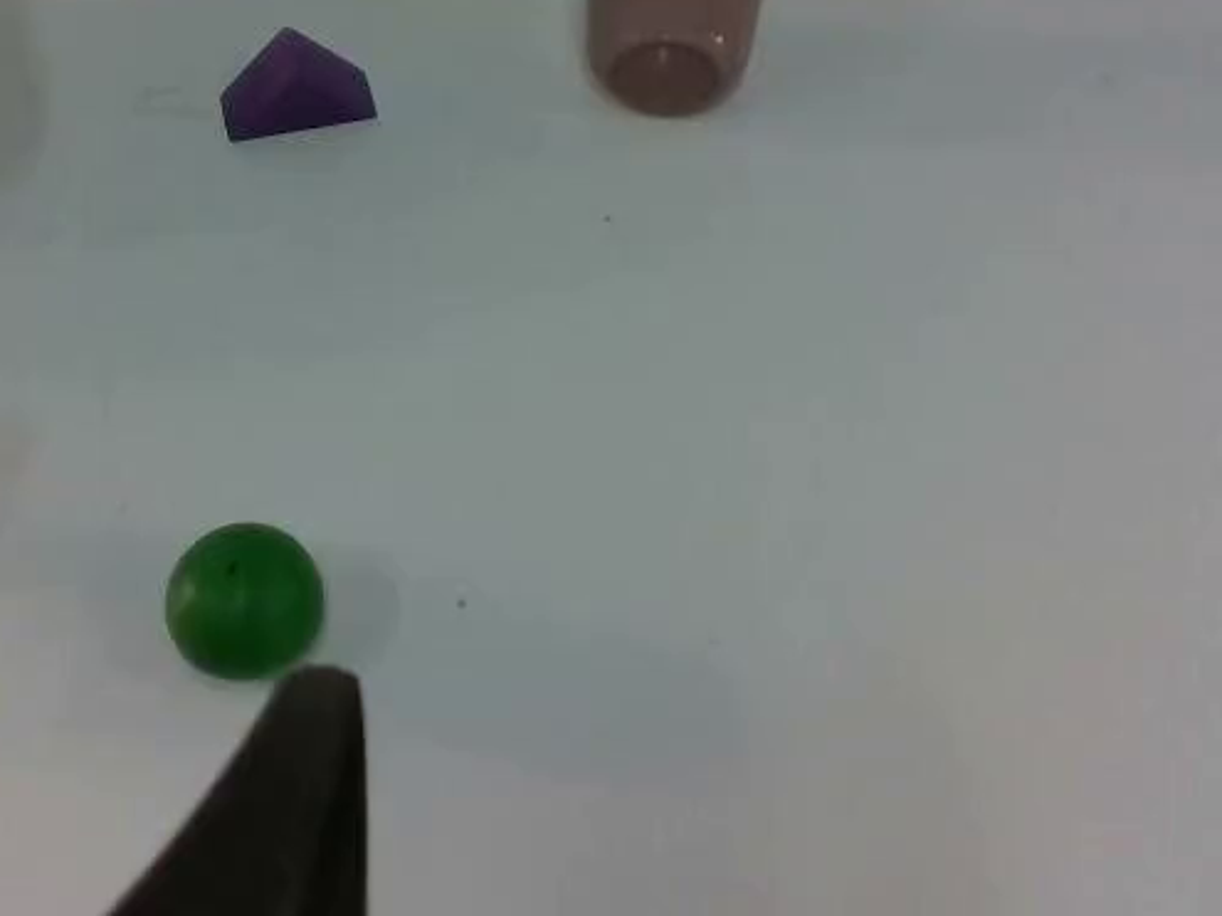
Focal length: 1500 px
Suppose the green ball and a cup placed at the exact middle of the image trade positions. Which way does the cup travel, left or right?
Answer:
left
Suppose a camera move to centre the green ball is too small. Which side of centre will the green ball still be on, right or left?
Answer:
left
